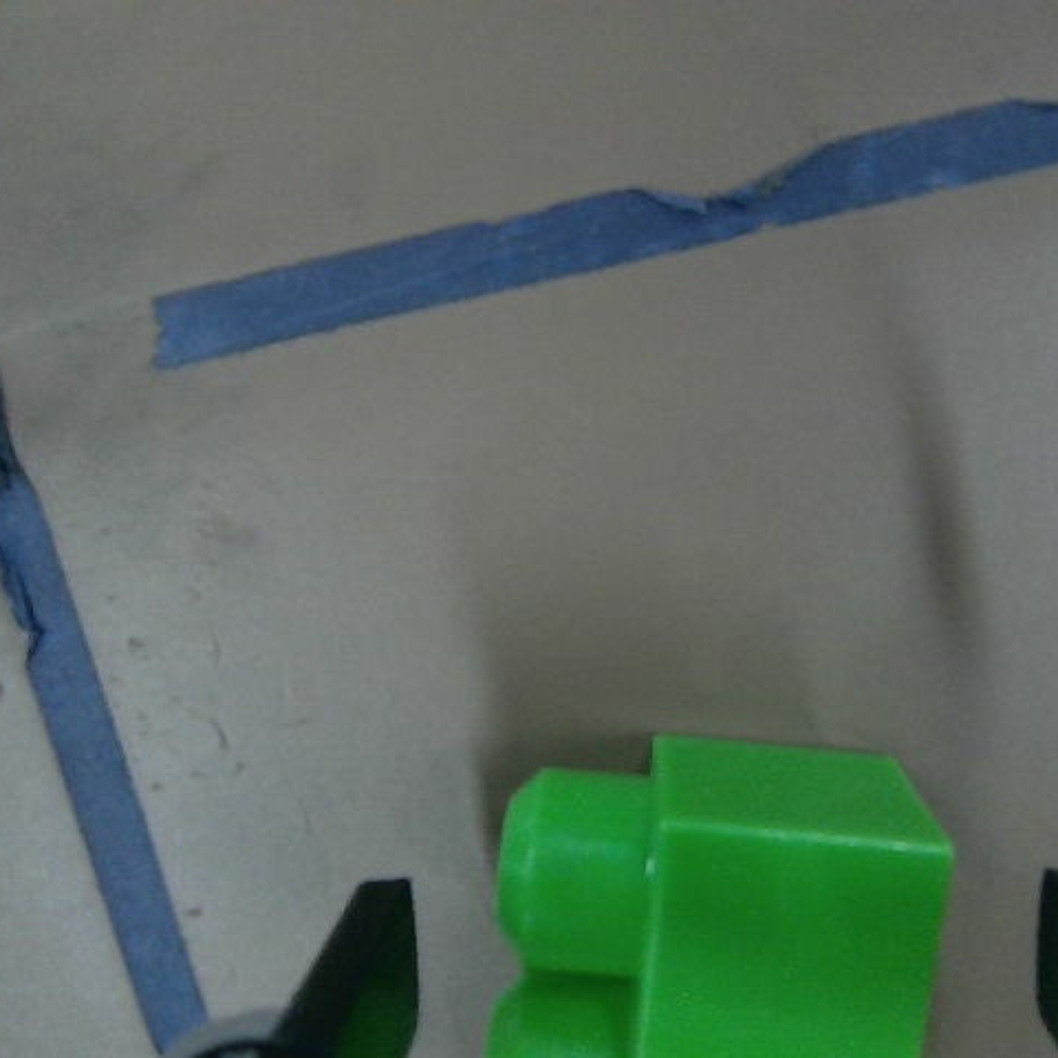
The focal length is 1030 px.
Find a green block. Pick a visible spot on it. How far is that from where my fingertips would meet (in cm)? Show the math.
Where the fingertips would meet: pixel (721, 898), depth ≈ 16.0 cm
Green block: pixel (741, 902), depth ≈ 12.9 cm
Ahead = object depth - fingertip depth = 12.9 - 16.0 = -3.1 cm
Right of the fingertips ≈ 0.0 cm
Down from the fingertips ≈ -1.1 cm
Straight-line distance = √(ahead² + right² + down²) = √((-3.1)² + 0.0² + (-1.1)²) = 3.3 cm
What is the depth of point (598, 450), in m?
0.151
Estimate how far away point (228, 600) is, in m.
0.154
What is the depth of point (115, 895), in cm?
16.1
